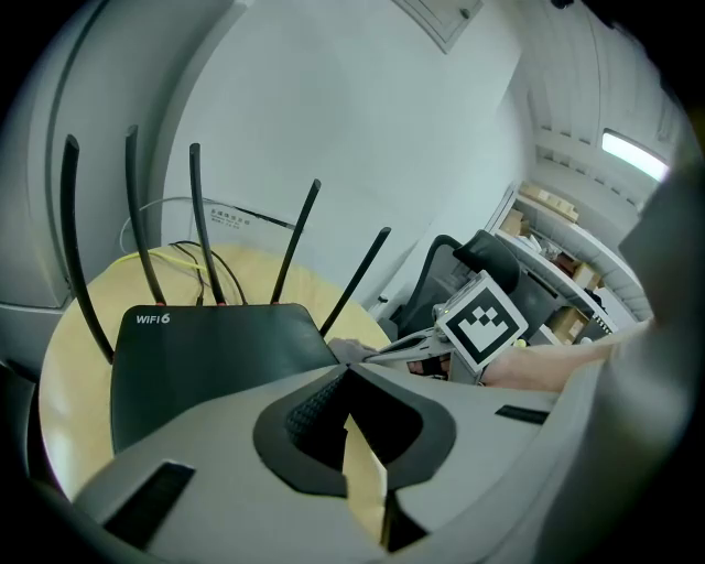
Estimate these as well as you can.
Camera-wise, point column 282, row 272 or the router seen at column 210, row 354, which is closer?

router seen at column 210, row 354

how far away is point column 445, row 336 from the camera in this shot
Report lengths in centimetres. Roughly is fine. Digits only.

16

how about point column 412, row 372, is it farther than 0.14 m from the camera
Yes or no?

Yes

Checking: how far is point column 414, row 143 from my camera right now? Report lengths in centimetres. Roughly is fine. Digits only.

45

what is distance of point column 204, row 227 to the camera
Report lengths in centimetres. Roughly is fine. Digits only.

14

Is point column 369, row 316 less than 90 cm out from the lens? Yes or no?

Yes

